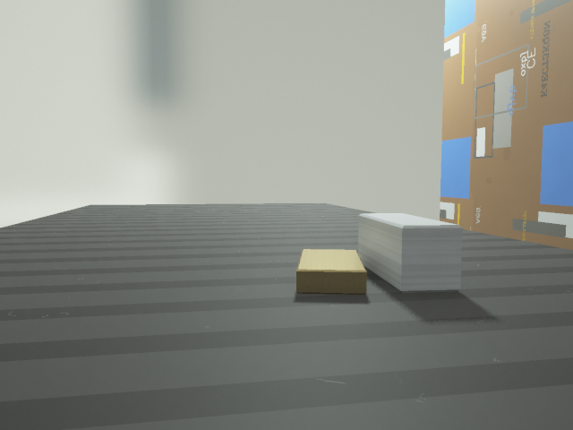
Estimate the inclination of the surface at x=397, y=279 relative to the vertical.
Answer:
~0 degrees
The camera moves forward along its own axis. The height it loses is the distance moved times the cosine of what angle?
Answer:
~86 degrees
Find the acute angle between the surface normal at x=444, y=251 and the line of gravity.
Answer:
~90 degrees
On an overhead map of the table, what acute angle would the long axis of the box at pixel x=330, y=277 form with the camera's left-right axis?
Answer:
~86 degrees
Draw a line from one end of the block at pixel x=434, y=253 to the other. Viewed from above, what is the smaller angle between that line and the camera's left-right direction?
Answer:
~84 degrees
